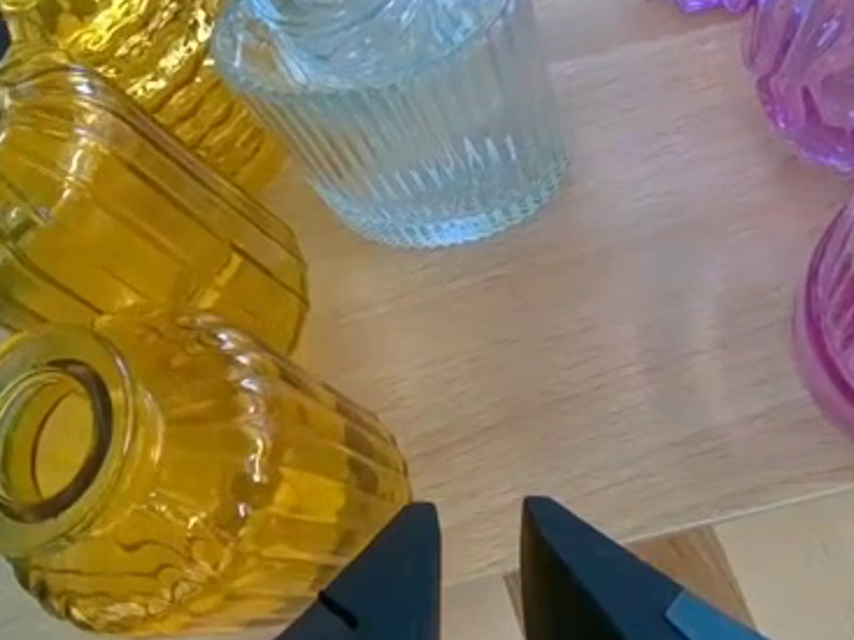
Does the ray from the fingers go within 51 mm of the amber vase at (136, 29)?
No.

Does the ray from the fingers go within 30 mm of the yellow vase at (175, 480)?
No.

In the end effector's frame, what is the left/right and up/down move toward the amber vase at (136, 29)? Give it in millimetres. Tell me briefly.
Shift 72 mm to the left and 75 mm up.

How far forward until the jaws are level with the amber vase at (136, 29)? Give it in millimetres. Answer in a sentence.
Along the gripper's pointing direction, the amber vase at (136, 29) lies ahead of the fingertips by 94 mm.

